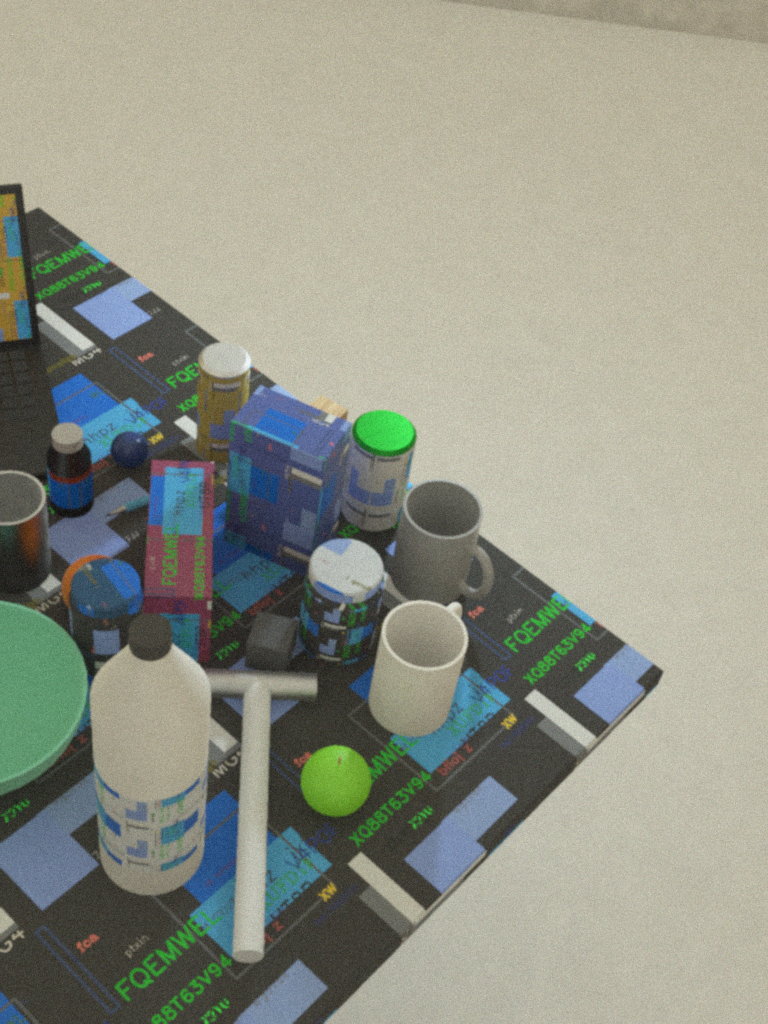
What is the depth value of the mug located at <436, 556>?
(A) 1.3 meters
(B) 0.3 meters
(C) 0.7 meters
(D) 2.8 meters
(A) 1.3 meters
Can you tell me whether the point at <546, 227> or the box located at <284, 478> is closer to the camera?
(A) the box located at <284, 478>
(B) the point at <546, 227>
(A) the box located at <284, 478>
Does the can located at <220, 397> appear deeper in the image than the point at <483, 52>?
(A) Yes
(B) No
(B) No
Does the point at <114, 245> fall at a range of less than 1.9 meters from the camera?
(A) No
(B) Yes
(A) No
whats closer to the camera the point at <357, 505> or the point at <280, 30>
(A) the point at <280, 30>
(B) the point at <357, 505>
(B) the point at <357, 505>
